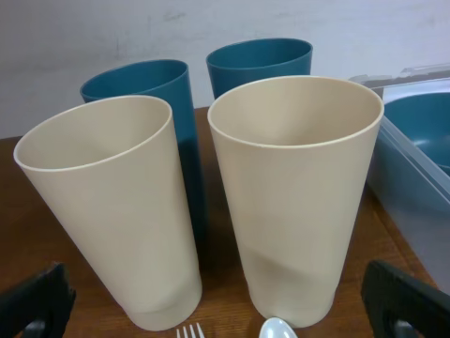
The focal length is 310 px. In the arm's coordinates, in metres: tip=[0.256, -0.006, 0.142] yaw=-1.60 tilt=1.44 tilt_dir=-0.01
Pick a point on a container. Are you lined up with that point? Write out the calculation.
Container: pixel (444, 225)
Where the gripper would land if it went straight down: below the image
Gap right in the image ≈ 0.141 m
Gap up in the image ≈ 0.086 m
Image right, in the arm's axes = (cos(yaw), sin(yaw)) = (cos(-1.60), sin(-1.60)) = (-0.029, -1.000)
Image up, in the arm's axes = (-sin(yaw), cos(yaw)) = (1.000, -0.029)
Move = gap right × image right + gap up × image up = 0.141 × (-0.029, -1.000) + 0.086 × (1.000, -0.029) = (0.082, -0.143) m
Target = tip + move = (0.256, -0.006) + (0.082, -0.143) = (0.338, -0.149) m
Length of the move = √(0.082² + (-0.143)²) = 0.165 m
Lined up (within 0.02 m)? 0.165 ≥ 0.02, so no
